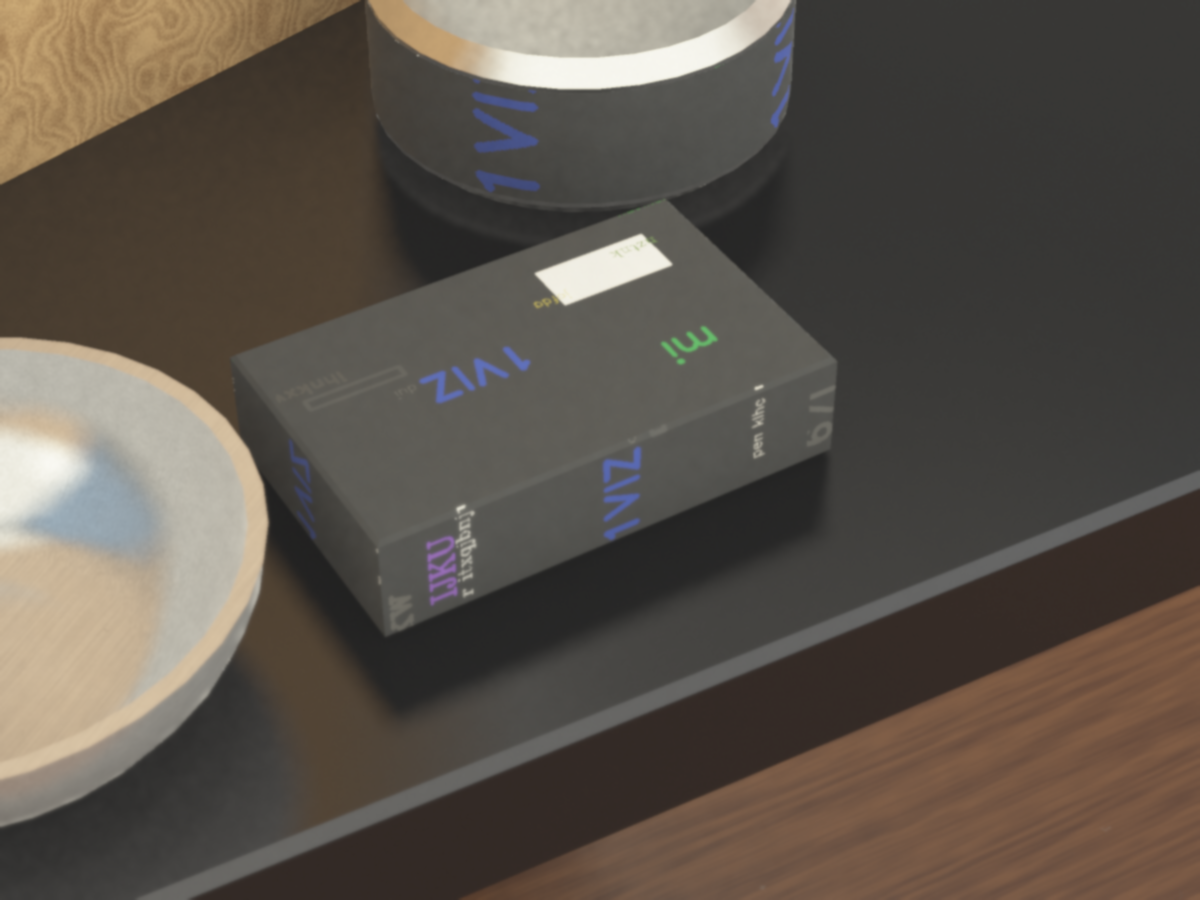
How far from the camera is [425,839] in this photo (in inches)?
15.07

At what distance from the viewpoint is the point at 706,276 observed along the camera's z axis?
435mm

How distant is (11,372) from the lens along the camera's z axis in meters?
0.408

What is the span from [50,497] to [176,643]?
0.040 meters

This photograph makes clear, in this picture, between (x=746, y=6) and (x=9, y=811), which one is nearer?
(x=9, y=811)

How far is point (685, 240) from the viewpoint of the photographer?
443 mm

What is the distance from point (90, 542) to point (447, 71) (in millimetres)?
118

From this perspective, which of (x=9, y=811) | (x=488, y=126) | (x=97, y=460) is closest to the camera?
(x=9, y=811)

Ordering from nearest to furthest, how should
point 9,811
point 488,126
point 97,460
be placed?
1. point 9,811
2. point 97,460
3. point 488,126

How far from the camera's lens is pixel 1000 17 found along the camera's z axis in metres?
0.537

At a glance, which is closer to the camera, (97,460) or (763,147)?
(97,460)

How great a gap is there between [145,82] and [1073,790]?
1117 millimetres

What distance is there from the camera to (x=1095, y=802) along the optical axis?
59.57 inches

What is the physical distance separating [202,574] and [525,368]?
0.065 meters

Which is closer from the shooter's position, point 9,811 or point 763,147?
point 9,811

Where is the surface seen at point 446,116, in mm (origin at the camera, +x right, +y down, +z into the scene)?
(-29, -63, 475)

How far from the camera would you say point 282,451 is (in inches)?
16.25

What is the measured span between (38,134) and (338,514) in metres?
0.138

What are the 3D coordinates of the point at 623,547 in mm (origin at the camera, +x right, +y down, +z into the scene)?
(4, 16, 416)

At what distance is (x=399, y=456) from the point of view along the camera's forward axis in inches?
15.78

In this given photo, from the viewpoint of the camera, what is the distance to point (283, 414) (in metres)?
0.408

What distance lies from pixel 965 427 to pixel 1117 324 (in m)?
0.042

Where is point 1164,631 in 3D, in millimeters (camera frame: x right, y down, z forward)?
(365, 117, 1620)
